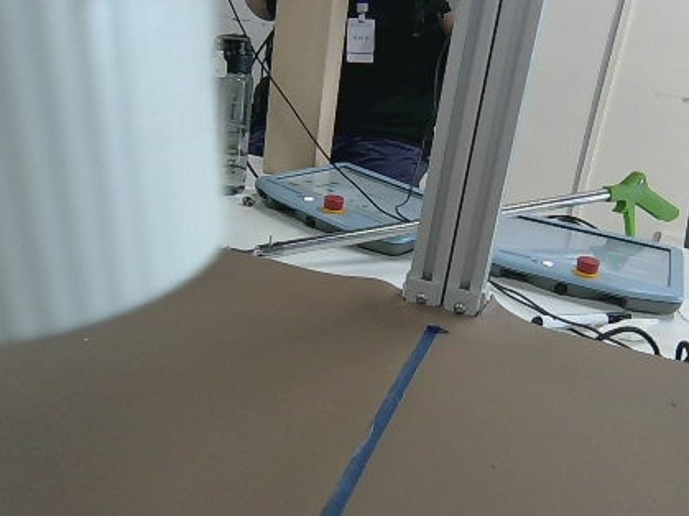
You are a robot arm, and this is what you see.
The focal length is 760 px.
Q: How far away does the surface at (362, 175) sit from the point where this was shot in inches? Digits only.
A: 50.6
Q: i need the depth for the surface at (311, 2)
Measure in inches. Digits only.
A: 48.7
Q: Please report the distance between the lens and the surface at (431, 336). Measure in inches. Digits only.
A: 23.5
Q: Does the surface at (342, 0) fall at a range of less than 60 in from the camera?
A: yes
